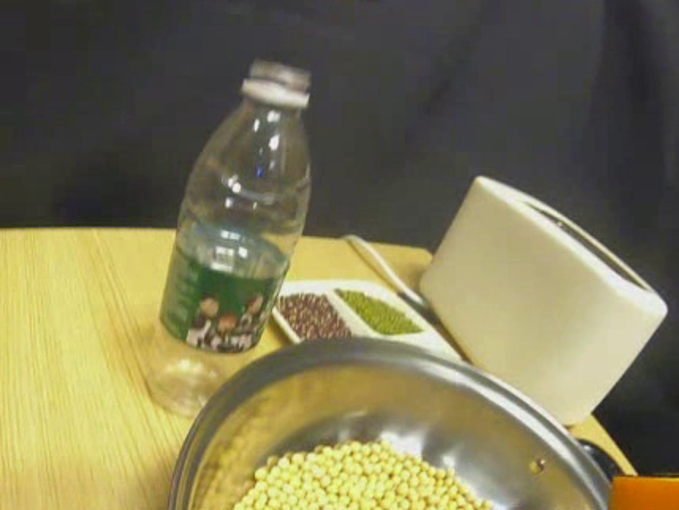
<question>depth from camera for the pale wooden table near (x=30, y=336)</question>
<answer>29.2 centimeters</answer>
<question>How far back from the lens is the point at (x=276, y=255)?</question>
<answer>25.7 centimeters</answer>
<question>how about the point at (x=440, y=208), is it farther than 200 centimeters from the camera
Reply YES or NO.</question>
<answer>NO</answer>
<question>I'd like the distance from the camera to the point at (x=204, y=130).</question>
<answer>48.4 centimeters</answer>
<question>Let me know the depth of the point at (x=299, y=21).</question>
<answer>46.1 centimeters</answer>
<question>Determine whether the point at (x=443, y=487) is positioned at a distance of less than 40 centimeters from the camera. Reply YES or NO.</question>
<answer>YES</answer>
